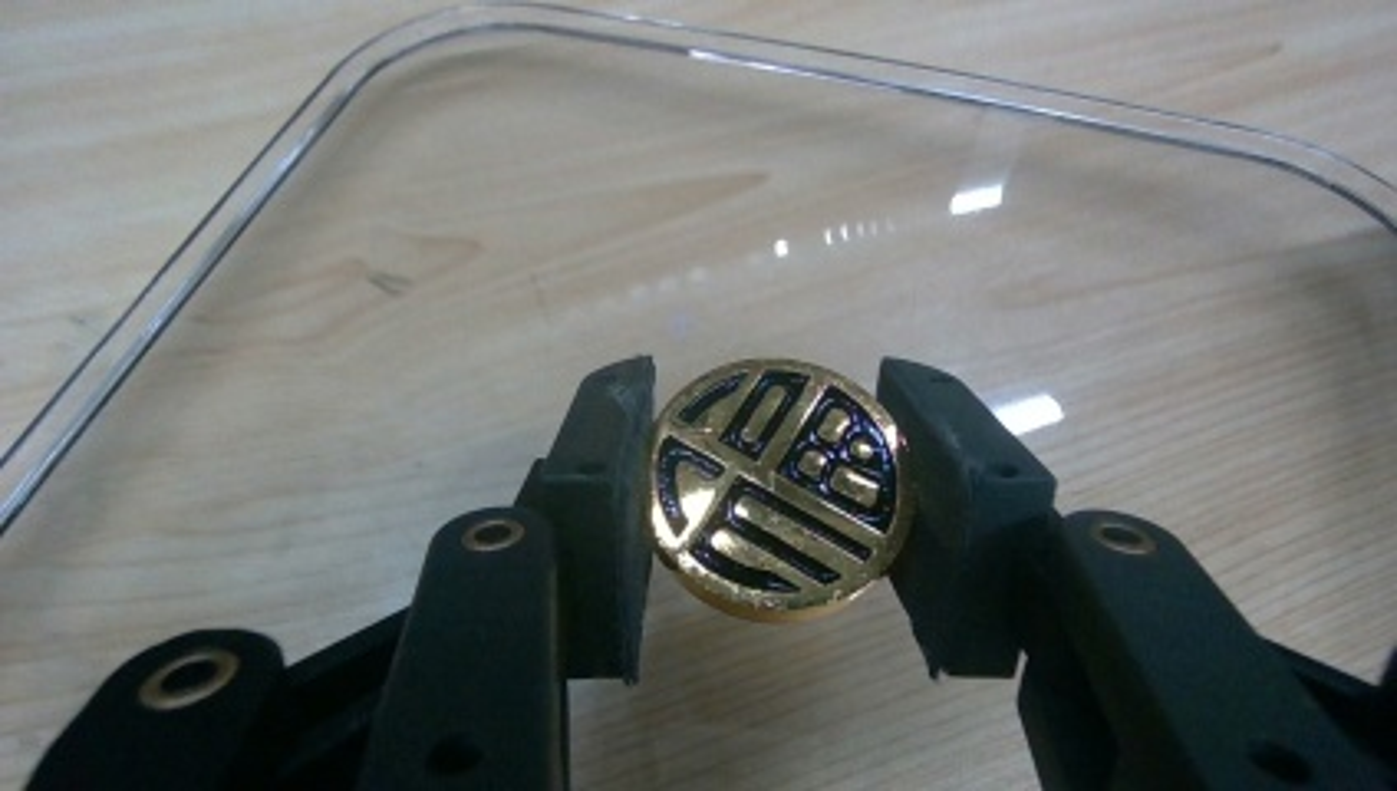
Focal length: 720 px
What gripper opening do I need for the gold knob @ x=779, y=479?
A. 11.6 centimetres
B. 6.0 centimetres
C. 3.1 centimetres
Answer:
C
